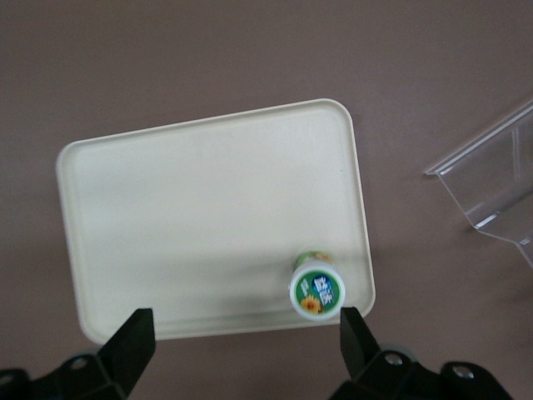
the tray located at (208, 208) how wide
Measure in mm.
approx. 263 millimetres
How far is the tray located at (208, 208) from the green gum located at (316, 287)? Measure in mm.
approx. 163 millimetres
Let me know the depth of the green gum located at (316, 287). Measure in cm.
approx. 31.3 centimetres
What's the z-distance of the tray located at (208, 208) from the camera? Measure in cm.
approx. 39.2 centimetres
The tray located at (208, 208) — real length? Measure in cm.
approx. 37.7 centimetres
